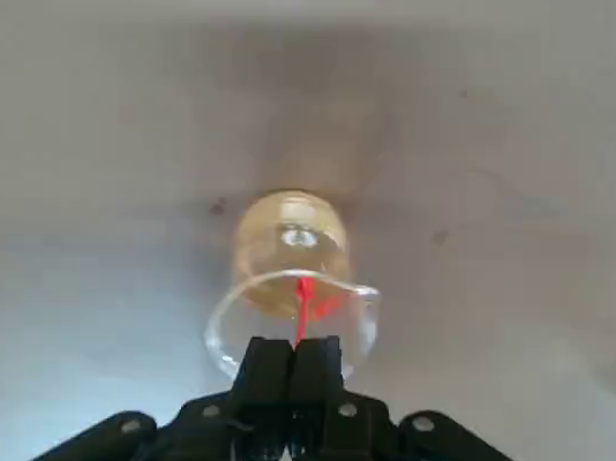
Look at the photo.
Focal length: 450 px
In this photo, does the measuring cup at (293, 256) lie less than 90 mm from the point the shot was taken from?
no
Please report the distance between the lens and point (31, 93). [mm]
about 246 mm
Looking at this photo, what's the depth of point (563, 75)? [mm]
about 246 mm
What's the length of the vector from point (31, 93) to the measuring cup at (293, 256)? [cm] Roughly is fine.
about 17 cm
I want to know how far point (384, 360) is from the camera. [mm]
about 356 mm
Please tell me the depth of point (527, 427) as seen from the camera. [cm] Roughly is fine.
about 40 cm
